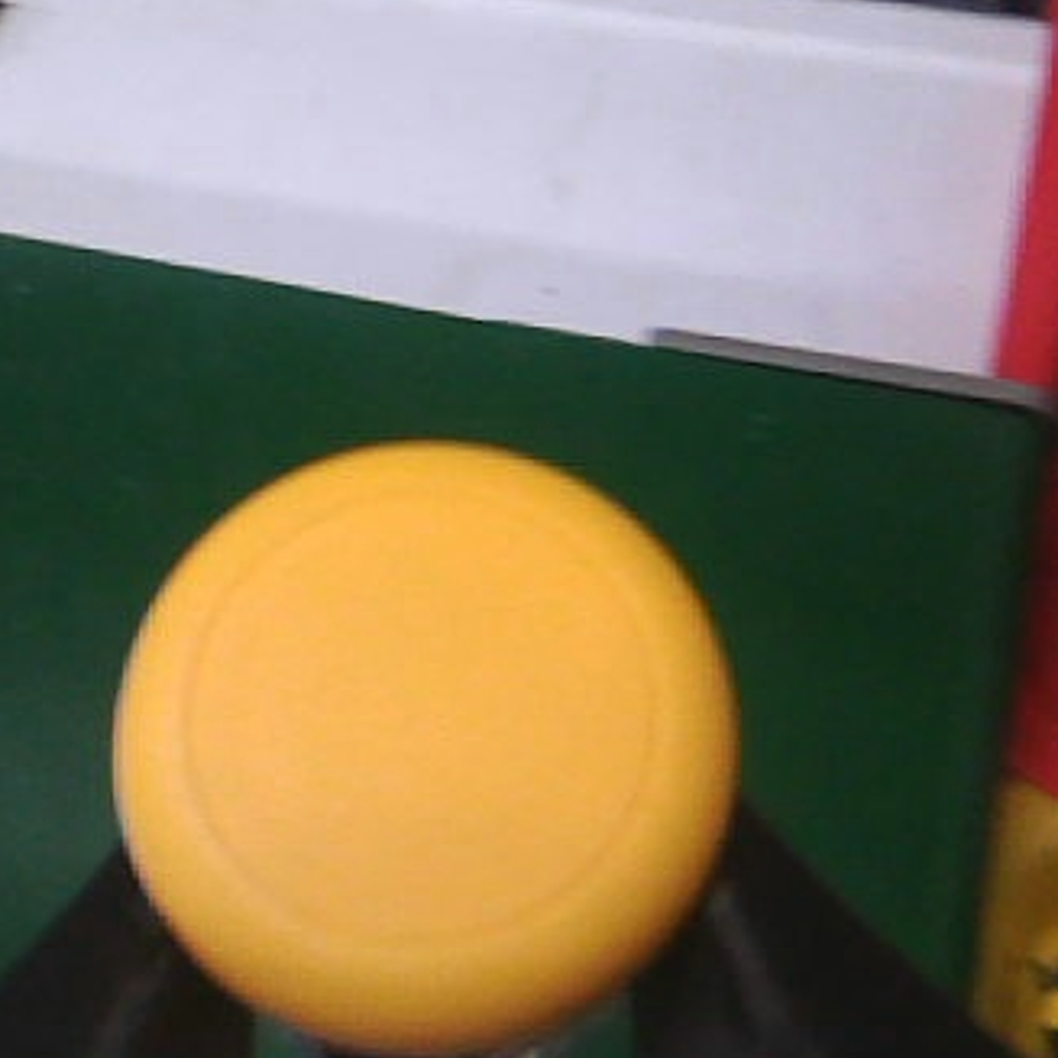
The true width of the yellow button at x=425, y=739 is 3.4 centimeters.
